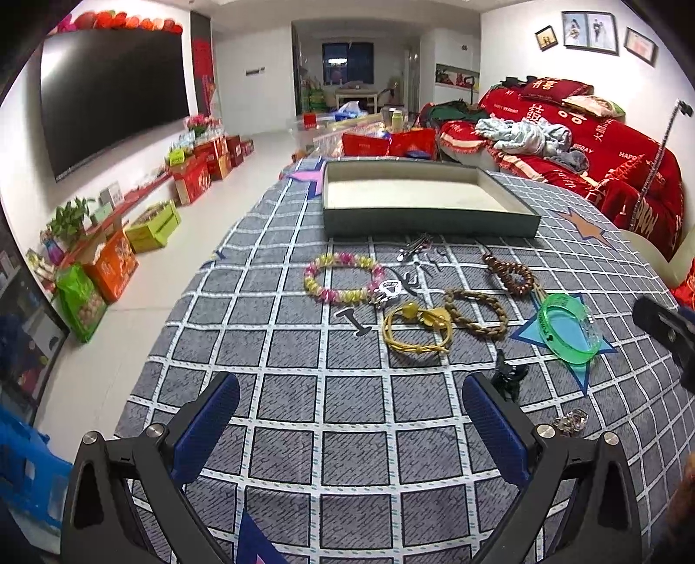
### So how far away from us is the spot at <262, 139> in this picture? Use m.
Somewhere near 3.714 m.

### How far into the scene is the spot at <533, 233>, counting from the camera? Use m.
0.301 m.

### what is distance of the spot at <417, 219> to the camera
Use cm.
28.6 cm or so.

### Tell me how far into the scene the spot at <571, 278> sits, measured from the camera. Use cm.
Its depth is about 24.5 cm.

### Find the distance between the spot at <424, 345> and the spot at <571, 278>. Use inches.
9.3 in or so.

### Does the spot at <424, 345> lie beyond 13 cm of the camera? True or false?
true

